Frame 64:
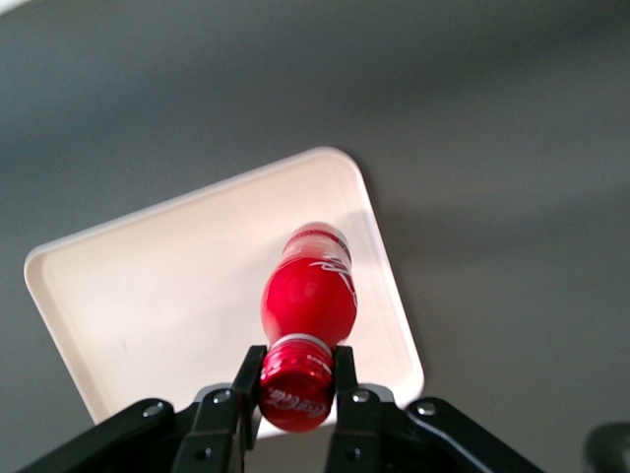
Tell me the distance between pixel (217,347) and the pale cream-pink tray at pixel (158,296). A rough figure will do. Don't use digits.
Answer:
eighty-two millimetres
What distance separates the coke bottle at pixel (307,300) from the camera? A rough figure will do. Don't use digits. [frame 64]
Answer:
one hundred sixty-eight millimetres
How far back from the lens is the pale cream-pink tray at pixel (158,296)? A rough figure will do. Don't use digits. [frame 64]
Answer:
three hundred ninety-nine millimetres
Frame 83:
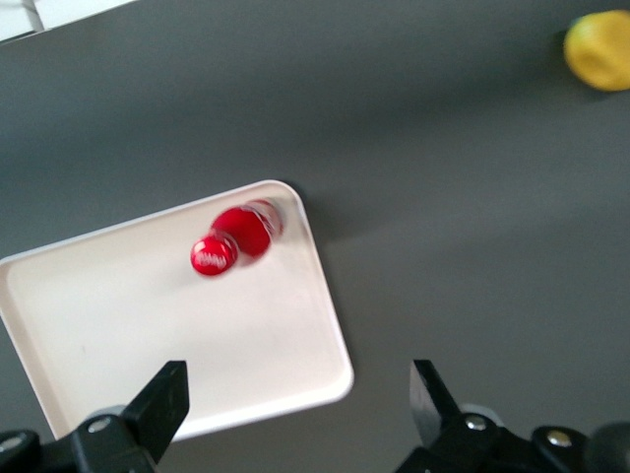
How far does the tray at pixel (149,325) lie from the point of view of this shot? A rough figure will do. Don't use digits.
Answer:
four hundred forty-three millimetres
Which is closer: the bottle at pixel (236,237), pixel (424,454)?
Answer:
pixel (424,454)
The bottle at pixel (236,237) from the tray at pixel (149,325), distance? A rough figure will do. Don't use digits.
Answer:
two hundred forty-five millimetres
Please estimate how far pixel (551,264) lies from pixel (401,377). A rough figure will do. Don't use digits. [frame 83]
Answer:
two hundred fifteen millimetres
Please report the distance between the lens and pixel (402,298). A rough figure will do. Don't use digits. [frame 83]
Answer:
four hundred thirty-three millimetres
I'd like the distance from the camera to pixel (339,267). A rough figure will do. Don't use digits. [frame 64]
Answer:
one hundred ninety-six millimetres
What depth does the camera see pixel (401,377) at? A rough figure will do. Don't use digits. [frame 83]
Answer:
four hundred forty-seven millimetres
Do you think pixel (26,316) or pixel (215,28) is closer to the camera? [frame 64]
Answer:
pixel (215,28)
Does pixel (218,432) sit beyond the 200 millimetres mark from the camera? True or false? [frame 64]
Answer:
false
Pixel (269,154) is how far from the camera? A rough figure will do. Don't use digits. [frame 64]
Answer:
three hundred fifty-five millimetres
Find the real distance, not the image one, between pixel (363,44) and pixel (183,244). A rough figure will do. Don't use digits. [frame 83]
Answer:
two hundred ninety-one millimetres
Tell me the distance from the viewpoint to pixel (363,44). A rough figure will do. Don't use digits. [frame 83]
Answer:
three hundred ninety-two millimetres
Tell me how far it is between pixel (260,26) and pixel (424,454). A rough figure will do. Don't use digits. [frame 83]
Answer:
four hundred eighteen millimetres
